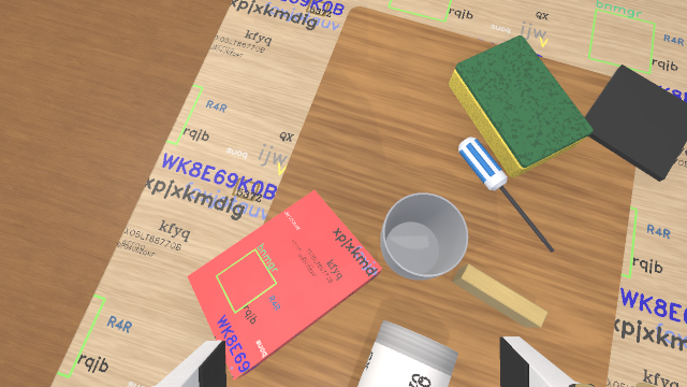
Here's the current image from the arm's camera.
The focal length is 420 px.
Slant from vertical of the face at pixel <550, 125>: 90 deg
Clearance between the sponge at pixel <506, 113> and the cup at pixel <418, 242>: 0.07 m
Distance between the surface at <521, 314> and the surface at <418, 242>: 0.09 m
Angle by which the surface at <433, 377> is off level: 26 deg
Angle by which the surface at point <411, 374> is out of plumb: 86 deg
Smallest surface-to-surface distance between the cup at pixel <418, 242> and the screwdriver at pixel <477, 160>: 0.05 m
